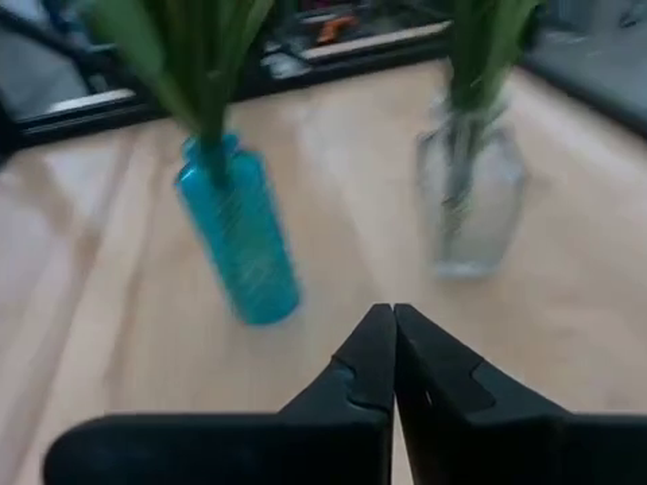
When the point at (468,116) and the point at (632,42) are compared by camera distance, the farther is the point at (632,42).
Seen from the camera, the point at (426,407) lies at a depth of 7.3 cm.
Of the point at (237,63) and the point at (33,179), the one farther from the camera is the point at (33,179).
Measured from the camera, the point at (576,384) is 24.2 cm away.
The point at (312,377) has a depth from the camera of 28.0 cm.
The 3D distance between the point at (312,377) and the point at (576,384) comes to 15.9 cm.
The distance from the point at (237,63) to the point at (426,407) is 20.3 cm.
